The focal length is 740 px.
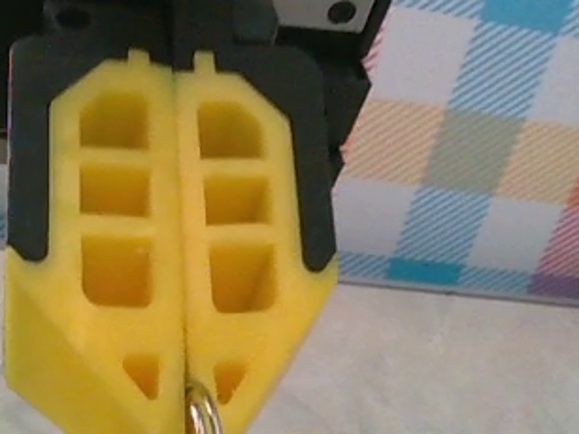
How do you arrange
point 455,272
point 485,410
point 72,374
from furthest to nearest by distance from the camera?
1. point 455,272
2. point 485,410
3. point 72,374

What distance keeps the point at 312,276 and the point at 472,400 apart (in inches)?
21.02

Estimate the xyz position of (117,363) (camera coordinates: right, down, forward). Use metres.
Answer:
(-0.023, 0.020, 0.099)

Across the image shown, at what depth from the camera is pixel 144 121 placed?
11.7 centimetres

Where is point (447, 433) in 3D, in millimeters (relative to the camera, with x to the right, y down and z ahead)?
(113, 157, 567)

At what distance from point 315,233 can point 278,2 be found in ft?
0.19

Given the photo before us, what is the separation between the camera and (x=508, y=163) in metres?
0.81

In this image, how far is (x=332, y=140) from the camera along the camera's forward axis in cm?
17.0

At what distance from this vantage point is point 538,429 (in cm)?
60.2

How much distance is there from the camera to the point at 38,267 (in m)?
0.10

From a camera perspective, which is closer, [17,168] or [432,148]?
[17,168]

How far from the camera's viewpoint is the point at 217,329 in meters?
0.11

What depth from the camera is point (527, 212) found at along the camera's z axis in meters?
0.85

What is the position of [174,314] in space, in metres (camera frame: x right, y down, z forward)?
(-0.016, 0.014, 0.105)

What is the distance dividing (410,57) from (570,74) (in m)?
0.17

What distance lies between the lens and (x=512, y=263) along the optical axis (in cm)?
87.7

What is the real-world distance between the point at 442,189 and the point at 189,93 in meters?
0.71

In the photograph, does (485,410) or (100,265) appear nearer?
(100,265)

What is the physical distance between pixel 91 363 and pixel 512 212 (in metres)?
0.79

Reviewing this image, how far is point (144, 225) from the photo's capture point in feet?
0.35

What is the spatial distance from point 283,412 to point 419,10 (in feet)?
1.27

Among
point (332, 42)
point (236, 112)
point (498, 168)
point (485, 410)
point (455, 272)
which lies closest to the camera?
point (236, 112)
